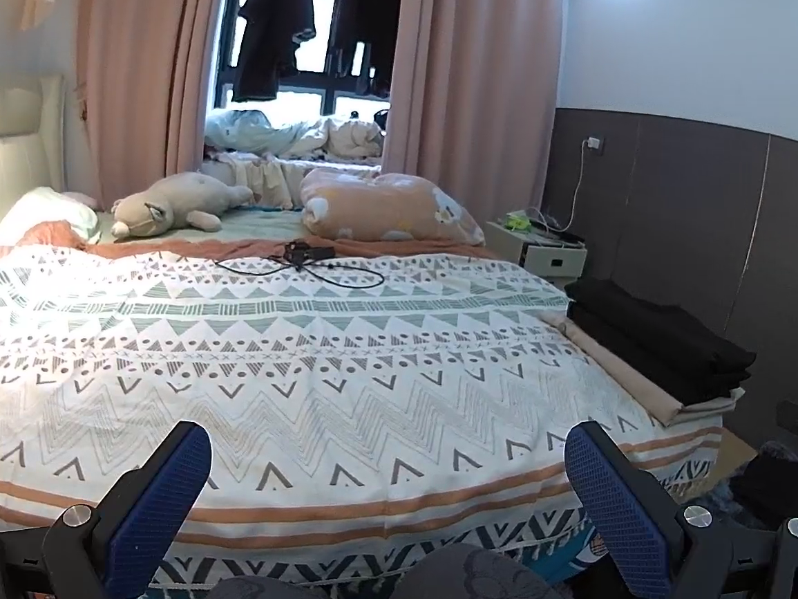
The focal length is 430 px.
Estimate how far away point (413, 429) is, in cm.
53.7
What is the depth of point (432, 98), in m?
1.901
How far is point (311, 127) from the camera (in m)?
2.306
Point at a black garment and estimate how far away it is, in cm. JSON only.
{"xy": [279, 16], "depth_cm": 182.6}
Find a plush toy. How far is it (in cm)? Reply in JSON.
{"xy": [191, 198], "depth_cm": 143.2}
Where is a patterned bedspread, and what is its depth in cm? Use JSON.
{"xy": [379, 425], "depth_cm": 53.6}
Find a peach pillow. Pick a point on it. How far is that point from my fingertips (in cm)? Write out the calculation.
Where the fingertips would meet: at (383, 409), depth ≈ 13.1 cm
Peach pillow: at (345, 207), depth ≈ 142.7 cm
Forward = object depth - fingertip depth = 142.7 - 13.1 = 129.6 cm
Right of the fingertips ≈ -13.3 cm
Down from the fingertips ≈ -34.6 cm
Straight-line distance = √(forward² + right² + down²) = √(129.6² + (-13.3)² + (-34.6)²) = 134.8 cm
